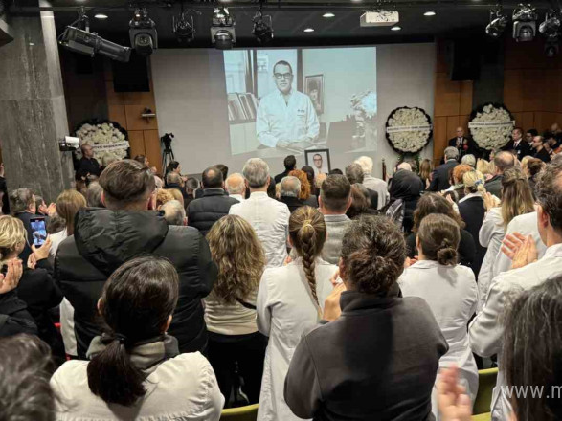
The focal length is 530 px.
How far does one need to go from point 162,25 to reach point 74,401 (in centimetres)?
838

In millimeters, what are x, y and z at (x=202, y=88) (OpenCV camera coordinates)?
(-1586, -2502, 11096)

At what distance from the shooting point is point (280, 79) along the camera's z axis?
36.1 feet

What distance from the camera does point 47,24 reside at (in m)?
7.07

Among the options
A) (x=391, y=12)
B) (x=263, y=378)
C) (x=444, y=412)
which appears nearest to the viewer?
(x=444, y=412)

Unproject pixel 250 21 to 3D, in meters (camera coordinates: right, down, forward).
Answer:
(-0.48, -3.07, 8.70)

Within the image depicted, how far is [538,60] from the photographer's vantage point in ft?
38.0

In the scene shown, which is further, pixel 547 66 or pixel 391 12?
pixel 547 66

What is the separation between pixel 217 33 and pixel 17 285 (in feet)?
14.5

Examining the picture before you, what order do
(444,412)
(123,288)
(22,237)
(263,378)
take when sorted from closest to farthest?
(444,412) → (123,288) → (263,378) → (22,237)

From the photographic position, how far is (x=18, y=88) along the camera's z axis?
23.1ft

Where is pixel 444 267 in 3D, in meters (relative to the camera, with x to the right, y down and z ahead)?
(0.77, 0.27, 2.43)

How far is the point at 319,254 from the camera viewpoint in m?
2.54

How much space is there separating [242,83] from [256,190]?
7.03 m

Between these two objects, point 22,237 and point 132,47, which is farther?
point 132,47

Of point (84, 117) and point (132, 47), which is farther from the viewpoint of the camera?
point (84, 117)

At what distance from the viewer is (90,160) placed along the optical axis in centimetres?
909

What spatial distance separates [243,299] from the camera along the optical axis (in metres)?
2.91

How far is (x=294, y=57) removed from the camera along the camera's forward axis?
11.0m

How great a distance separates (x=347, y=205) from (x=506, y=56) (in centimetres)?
1004

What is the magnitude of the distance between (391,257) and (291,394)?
522mm

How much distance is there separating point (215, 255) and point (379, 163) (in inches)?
380

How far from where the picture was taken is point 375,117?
11880 millimetres
